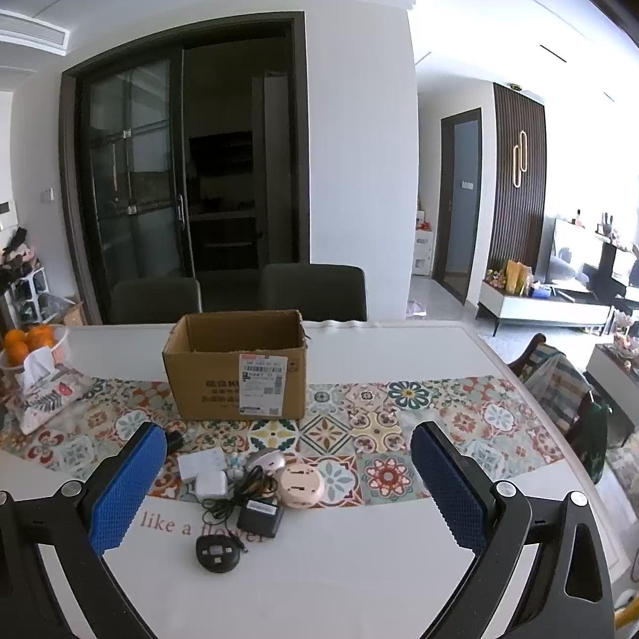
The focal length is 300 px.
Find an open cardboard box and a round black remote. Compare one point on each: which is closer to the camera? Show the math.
Open cardboard box: at (236, 370), depth ≈ 48.3 cm
Round black remote: at (218, 551), depth ≈ 29.9 cm
Compare the depths: 29.9 < 48.3
Closer: round black remote
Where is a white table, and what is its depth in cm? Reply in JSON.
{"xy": [381, 565], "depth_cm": 29.4}
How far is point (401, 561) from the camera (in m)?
0.294
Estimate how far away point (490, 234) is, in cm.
223.1
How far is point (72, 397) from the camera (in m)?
0.561
